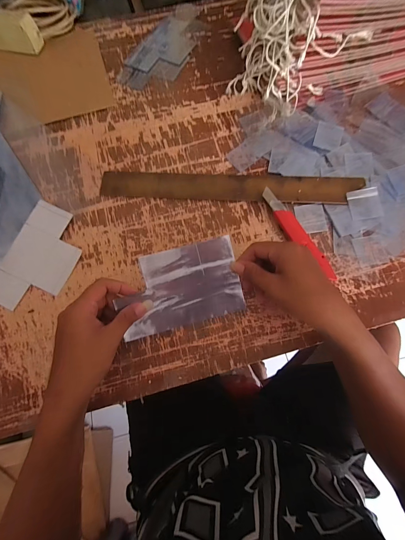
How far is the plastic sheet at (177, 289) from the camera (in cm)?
36.4
